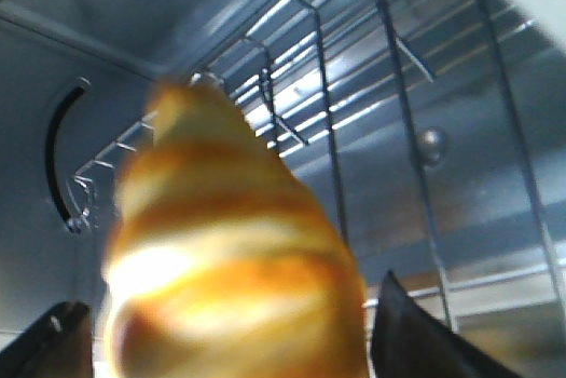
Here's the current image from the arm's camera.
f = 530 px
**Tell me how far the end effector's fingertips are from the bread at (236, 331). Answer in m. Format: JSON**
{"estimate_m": 0.003}

